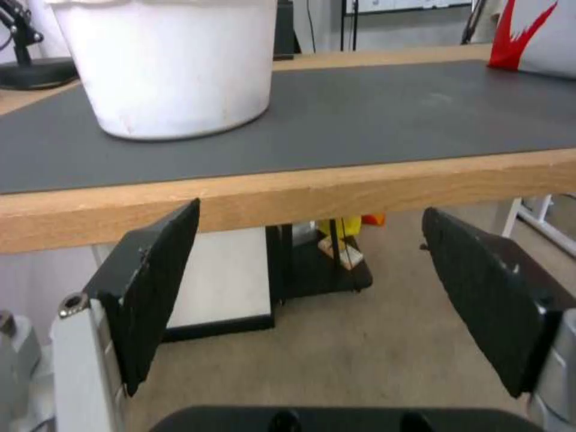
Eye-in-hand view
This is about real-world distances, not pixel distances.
**The spot at [167, 125] from the spot at [94, 90], distance?**
Approximately 7.2 cm

**For this image, determine the depth of the spot at [184, 83].**
Approximately 25.4 cm

**Which one is farther, camera-wise: the spot at [327, 280] or the spot at [436, 57]?**
The spot at [327, 280]

